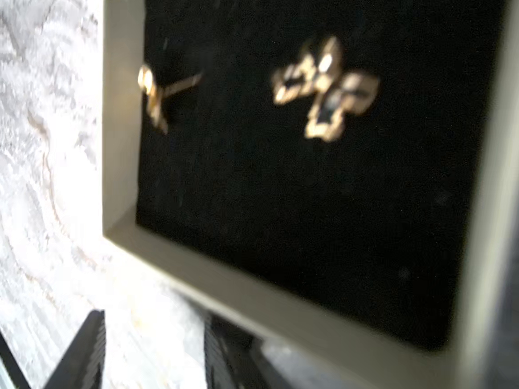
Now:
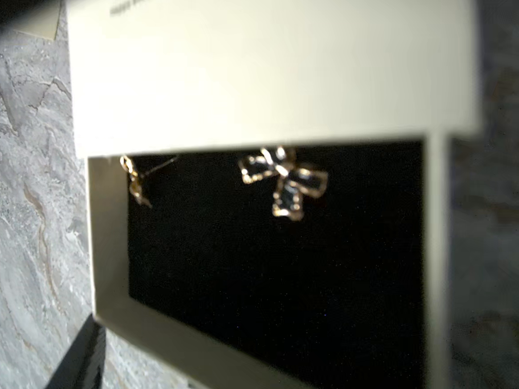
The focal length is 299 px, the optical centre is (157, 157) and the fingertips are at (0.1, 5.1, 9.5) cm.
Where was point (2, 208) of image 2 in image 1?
[5, 143]
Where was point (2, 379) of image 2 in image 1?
[4, 320]
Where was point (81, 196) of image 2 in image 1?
[87, 107]
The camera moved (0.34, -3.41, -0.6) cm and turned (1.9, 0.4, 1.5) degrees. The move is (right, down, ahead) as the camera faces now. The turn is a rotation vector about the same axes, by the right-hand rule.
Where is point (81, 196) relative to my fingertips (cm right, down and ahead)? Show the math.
Same point in image 1: (87, 107)
Lens distortion: small, but non-square pixels can throw off triangulation
Estimated depth ≈ 14.8 cm
Right of the camera = (x - centre x) * depth / focal length = (81 - 157) * 14.8 / 299 = -3.8 cm
Down from the camera = (y - centre y) * depth / focal length = (196 - 157) * 14.8 / 299 = 1.9 cm
From the fingertips = (right, down, depth) - fingertips = (-3.8, 1.9, 14.8) - (0.1, 5.1, 9.5) = (-3.9, -3.2, 5.3) cm
Between the fingers? no
